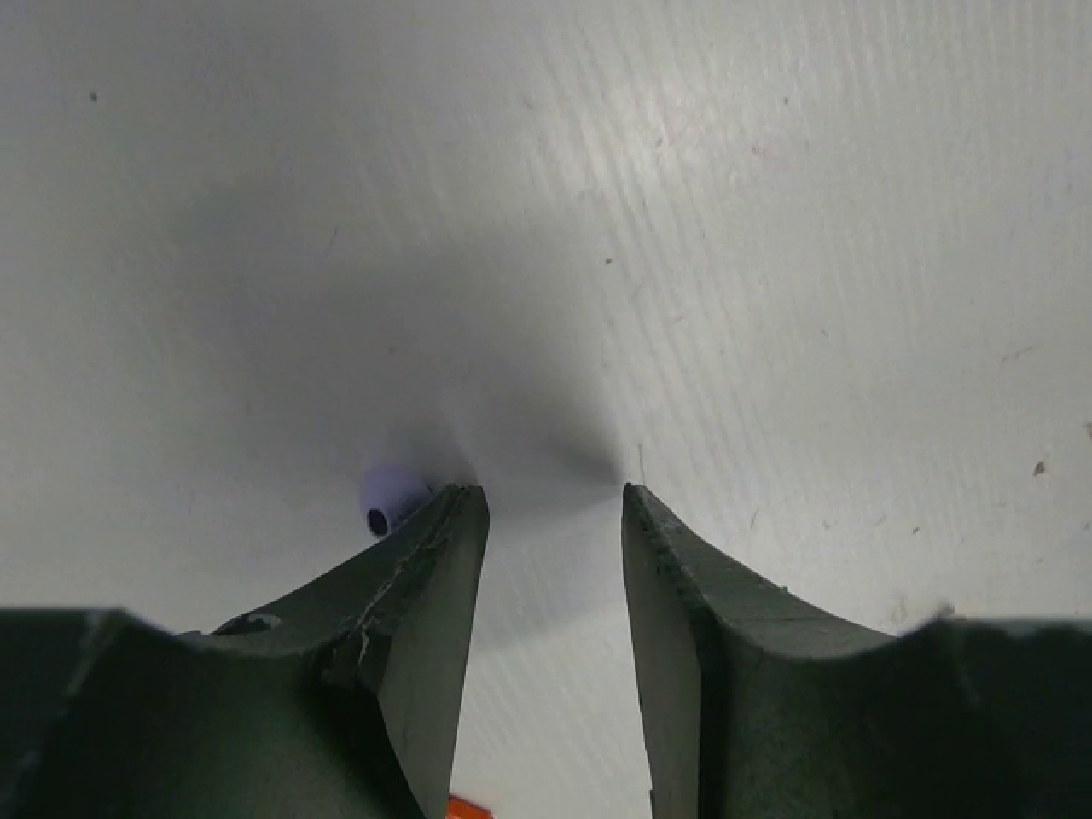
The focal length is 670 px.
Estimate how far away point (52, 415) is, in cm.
13.0
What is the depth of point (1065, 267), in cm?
14.9
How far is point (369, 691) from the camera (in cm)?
6.6
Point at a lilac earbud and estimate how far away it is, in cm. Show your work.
Location: (393, 490)
Endpoints: (364, 515), (414, 471)
Size in pixels = √((414 - 364)² + (515 - 471)²) = 67 px
Actual size ≈ 1.5 cm
Distance = focal length × actual size / size in pixels = 670 × 1.5 / 67 = 15.0 cm
